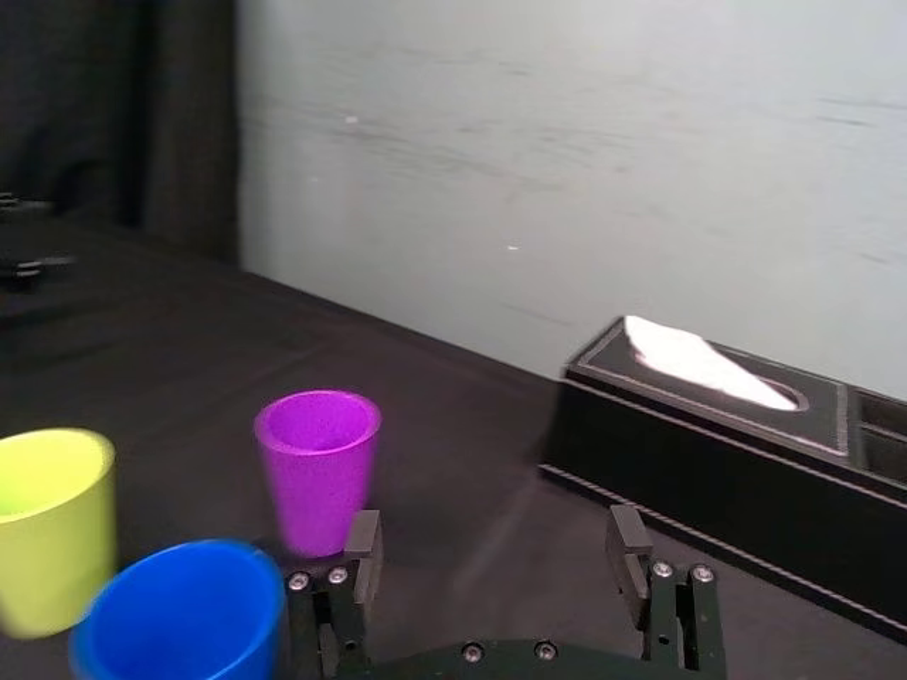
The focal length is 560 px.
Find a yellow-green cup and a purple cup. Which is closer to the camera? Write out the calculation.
Yellow-green cup: pixel (58, 551), depth ≈ 24.3 cm
Purple cup: pixel (316, 435), depth ≈ 34.6 cm
Depths: 24.3 < 34.6
Closer to the camera: yellow-green cup
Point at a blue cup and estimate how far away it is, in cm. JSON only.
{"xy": [193, 612], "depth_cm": 23.0}
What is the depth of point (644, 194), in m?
0.690
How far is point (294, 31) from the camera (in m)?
0.893
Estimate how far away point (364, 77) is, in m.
0.851
